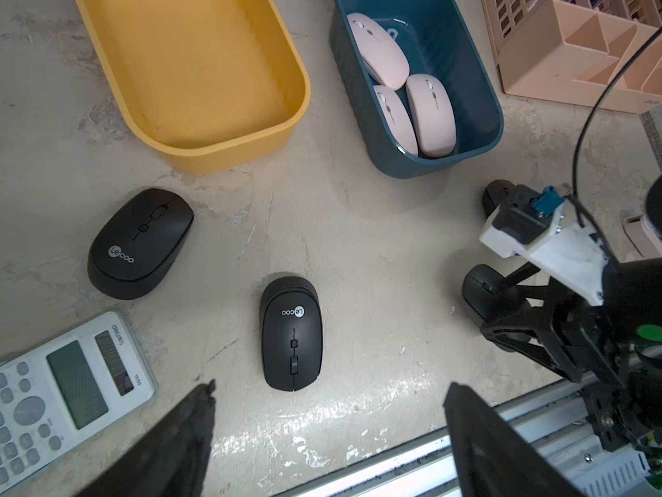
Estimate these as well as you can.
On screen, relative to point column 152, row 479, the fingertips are higher.
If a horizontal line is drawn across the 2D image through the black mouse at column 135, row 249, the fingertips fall below it.
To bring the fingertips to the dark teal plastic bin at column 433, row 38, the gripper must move 0.133 m right, 0.150 m up and 0.402 m forward.
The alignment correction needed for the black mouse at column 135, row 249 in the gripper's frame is 0.170 m left and 0.023 m down.
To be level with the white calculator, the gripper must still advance 0.074 m.
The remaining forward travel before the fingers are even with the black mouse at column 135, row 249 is 0.144 m.
